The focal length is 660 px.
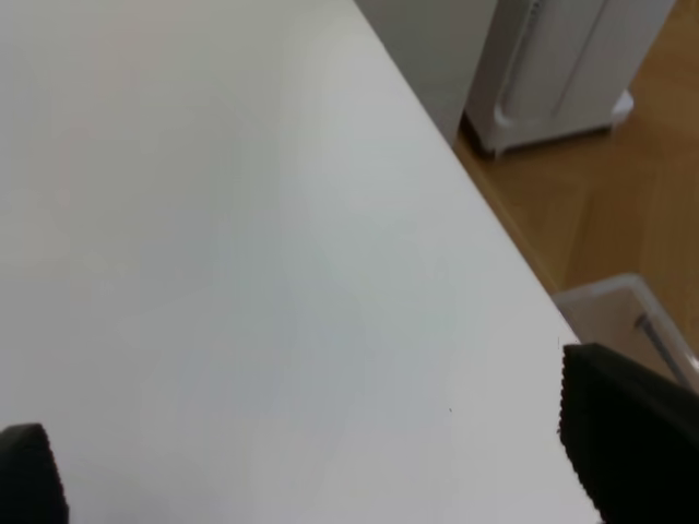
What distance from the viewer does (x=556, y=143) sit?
121.6 centimetres

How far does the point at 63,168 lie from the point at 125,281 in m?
0.105

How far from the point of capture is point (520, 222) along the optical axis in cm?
112.2

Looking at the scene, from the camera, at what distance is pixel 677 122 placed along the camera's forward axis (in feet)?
4.164

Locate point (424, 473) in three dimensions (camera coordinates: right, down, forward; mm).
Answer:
(39, 105, 334)

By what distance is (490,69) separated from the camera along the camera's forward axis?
40.78 inches

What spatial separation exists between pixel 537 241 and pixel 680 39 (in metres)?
0.656

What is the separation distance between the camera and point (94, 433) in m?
0.339

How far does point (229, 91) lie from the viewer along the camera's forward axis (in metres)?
0.482

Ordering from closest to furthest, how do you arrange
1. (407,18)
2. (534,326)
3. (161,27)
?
1. (534,326)
2. (161,27)
3. (407,18)

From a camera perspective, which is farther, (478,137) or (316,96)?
(478,137)

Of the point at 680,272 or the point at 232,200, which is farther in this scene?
the point at 680,272

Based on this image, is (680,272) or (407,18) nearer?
(407,18)

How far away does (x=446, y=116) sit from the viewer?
93.1 cm

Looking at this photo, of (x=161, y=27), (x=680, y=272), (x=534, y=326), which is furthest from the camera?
(x=680, y=272)

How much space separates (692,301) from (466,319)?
0.835 meters

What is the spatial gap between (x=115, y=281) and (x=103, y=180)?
0.081 metres

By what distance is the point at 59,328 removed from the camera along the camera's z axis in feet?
1.223

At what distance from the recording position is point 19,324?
1.225 feet

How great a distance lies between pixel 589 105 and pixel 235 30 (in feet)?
2.584

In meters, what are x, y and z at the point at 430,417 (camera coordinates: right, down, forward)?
(0.044, 0.080, 0.346)

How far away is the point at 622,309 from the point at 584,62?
1.283 ft

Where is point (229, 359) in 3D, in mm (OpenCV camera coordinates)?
(-65, 52, 362)
